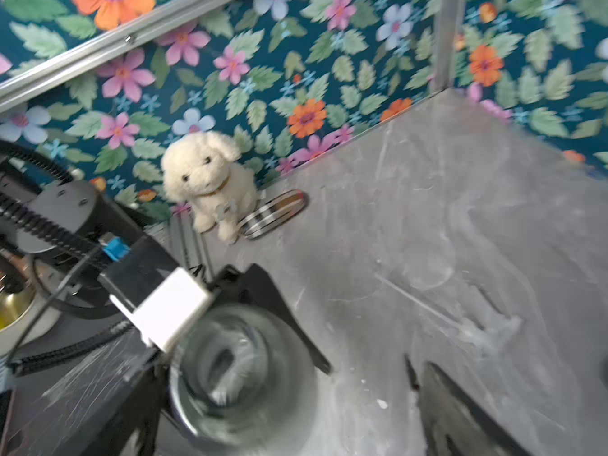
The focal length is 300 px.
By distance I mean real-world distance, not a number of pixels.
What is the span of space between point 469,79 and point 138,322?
33.63 inches

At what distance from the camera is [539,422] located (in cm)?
41.1

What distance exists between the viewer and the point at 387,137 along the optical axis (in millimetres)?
747

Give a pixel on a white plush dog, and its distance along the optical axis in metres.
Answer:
(209,180), 0.555 metres

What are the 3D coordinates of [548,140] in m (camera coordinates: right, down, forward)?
(0.487, -0.165, 0.639)

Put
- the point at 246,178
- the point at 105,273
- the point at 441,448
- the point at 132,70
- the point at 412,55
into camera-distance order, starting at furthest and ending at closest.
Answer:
the point at 412,55 → the point at 246,178 → the point at 132,70 → the point at 105,273 → the point at 441,448

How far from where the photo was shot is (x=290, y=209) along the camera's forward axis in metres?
0.657

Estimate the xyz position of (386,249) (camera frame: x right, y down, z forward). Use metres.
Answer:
(0.153, 0.035, 0.584)

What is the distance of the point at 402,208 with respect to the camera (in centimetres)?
62.7

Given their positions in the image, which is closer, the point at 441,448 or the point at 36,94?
the point at 441,448

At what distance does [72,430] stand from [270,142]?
2.124ft

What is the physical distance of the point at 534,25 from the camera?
0.559m

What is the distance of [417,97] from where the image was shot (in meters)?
0.828

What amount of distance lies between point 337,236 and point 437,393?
53.4 centimetres

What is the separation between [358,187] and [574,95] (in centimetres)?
39.7

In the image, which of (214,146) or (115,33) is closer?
(115,33)

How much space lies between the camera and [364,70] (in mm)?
708

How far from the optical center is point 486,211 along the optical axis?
0.584 metres
